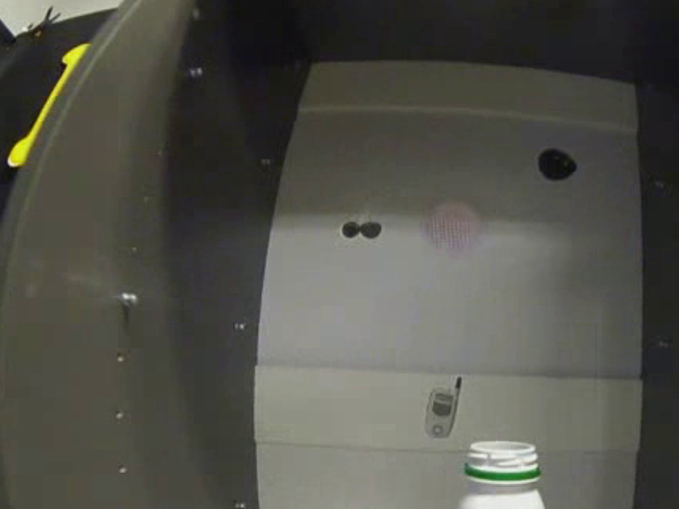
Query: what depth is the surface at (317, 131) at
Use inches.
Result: 20.4 inches
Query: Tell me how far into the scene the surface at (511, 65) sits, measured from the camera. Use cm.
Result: 50.7 centimetres
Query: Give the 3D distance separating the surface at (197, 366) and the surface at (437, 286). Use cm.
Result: 22.1 centimetres
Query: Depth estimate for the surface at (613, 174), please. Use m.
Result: 0.451 metres
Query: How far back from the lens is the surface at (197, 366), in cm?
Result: 34.0 centimetres
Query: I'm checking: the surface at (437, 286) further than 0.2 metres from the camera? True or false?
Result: true
